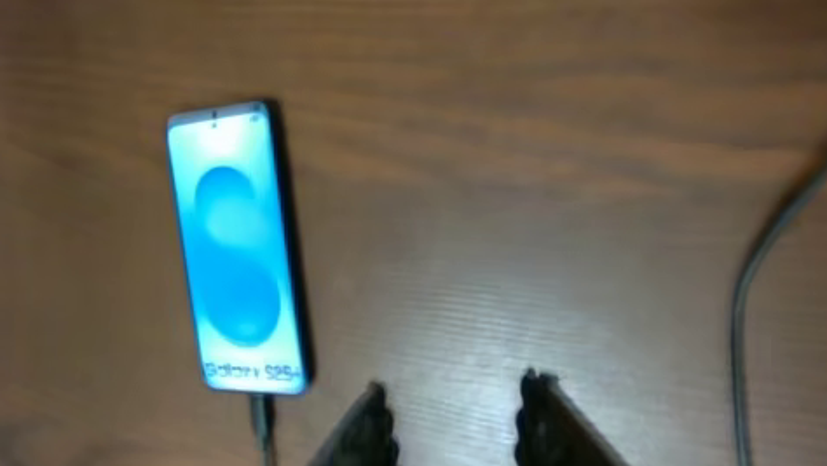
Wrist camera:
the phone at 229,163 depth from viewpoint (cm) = 30.3
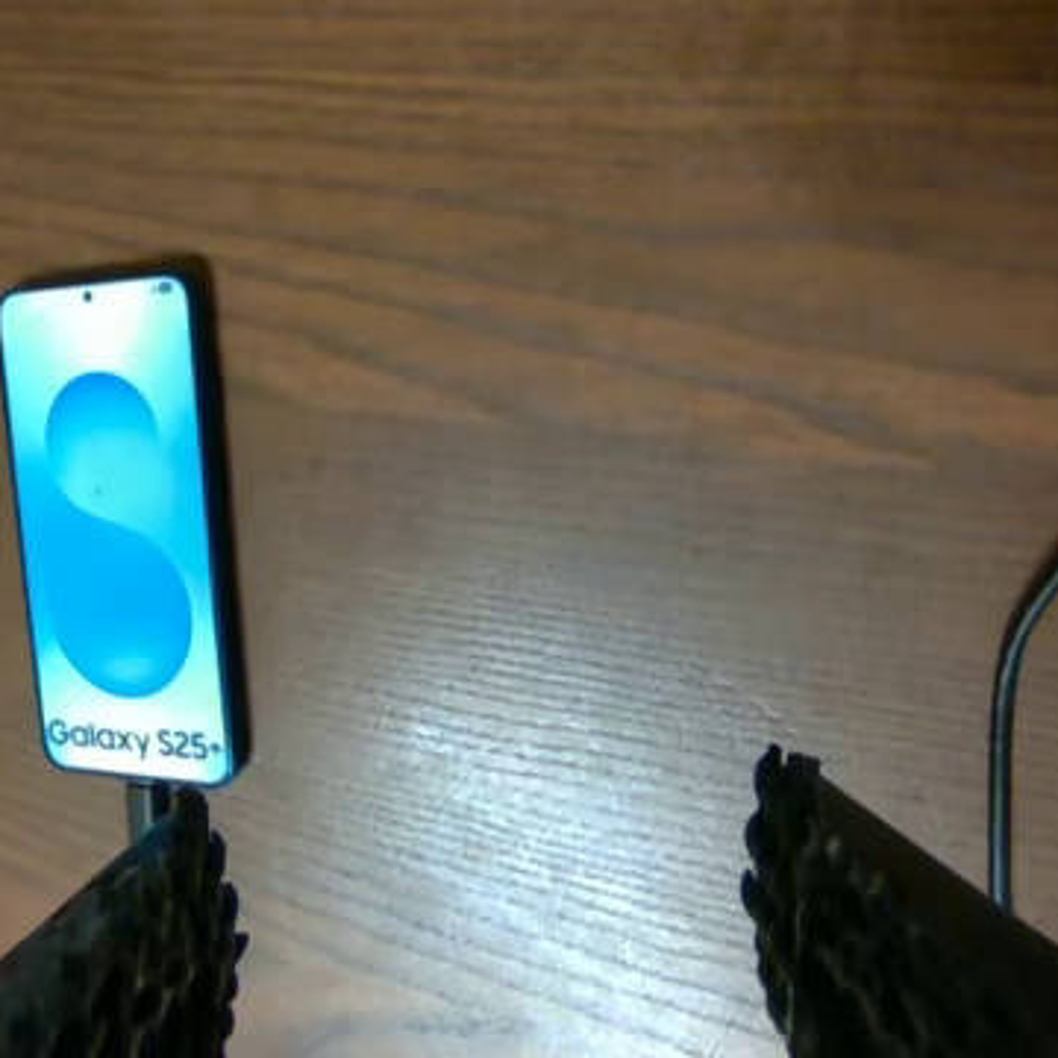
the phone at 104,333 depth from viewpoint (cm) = 28.5
